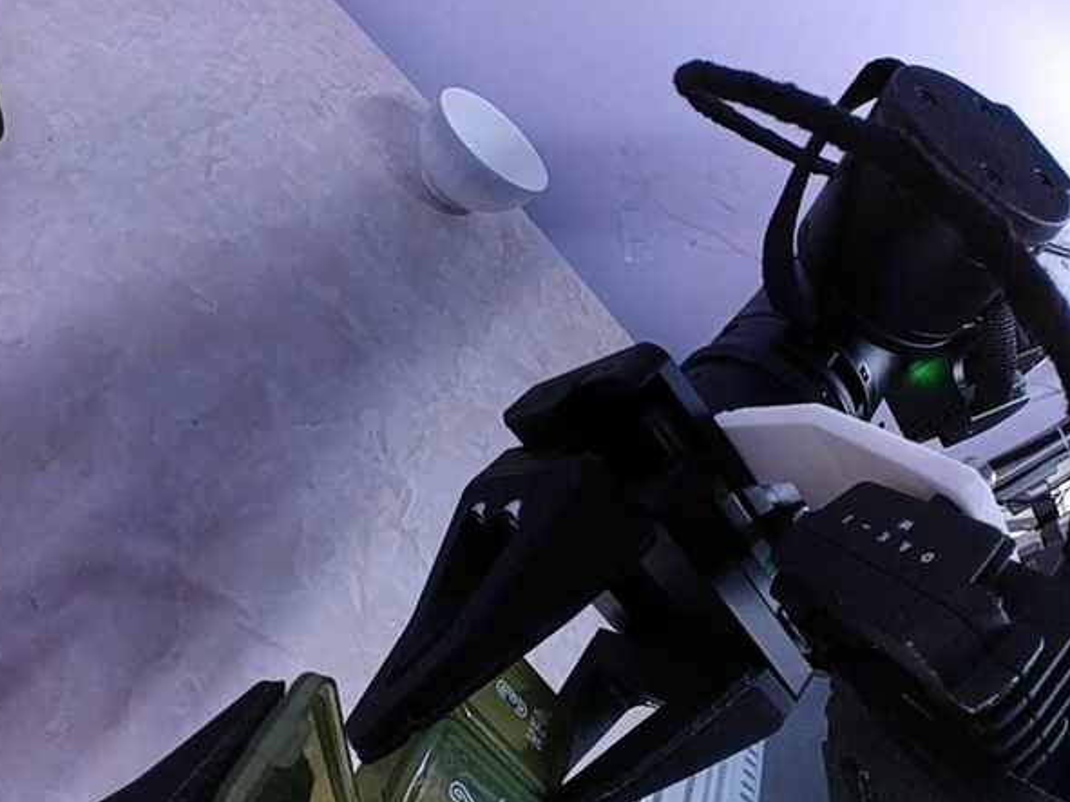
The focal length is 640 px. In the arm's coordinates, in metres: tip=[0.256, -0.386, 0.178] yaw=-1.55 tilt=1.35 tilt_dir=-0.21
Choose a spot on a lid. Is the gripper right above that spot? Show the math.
Lid: at (288, 786)
Spot straight below the gripper: (438, 752)
Gap right in the image: about -0.033 m
Gap up in the image: about -0.015 m
Image right, in the arm's axes = (cos(yaw), sin(yaw)) = (cos(-1.55), sin(-1.55)) = (0.021, -1.000)
Image up, in the arm's axes = (-sin(yaw), cos(yaw)) = (1.000, 0.021)
Move = gap right * image right + gap up * image up = -0.033 * (0.021, -1.000) + (-0.015) * (1.000, 0.021) = (-0.016, 0.033) m
Goal = tip + move = (0.256, -0.386) + (-0.016, 0.033) = (0.240, -0.353) m
Length of the move = sqrt((-0.016)^2 + 0.033^2) = 0.037 m
Lined up (within 0.02 m)? 0.037 >= 0.02, so no
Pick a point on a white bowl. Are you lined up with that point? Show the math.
White bowl: at (482, 165)
Spot straight below the gripper: (438, 752)
Gap right in the image: about 0.025 m
Gap up in the image: about 0.410 m
Image right, in the arm's axes = (cos(yaw), sin(yaw)) = (cos(-1.55), sin(-1.55)) = (0.021, -1.000)
Image up, in the arm's axes = (-sin(yaw), cos(yaw)) = (1.000, 0.021)
Move = gap right * image right + gap up * image up = 0.025 * (0.021, -1.000) + 0.410 * (1.000, 0.021) = (0.411, -0.016) m
Goal = tip + move = (0.256, -0.386) + (0.411, -0.016) = (0.667, -0.402) m
Length of the move = sqrt(0.411^2 + (-0.016)^2) = 0.411 m
Lined up (within 0.02 m)? 0.411 >= 0.02, so no
